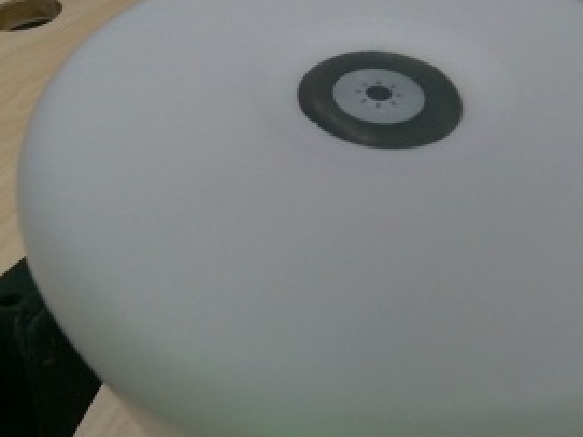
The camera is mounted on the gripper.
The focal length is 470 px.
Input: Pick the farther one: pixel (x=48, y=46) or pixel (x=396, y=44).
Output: Pixel (x=48, y=46).
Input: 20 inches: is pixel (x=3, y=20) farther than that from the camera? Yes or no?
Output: No.
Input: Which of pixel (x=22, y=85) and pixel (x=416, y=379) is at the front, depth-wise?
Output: Pixel (x=416, y=379).
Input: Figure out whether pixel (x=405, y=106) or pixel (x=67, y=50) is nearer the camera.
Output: Pixel (x=405, y=106).
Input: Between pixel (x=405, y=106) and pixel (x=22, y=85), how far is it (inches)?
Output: 10.9 inches.
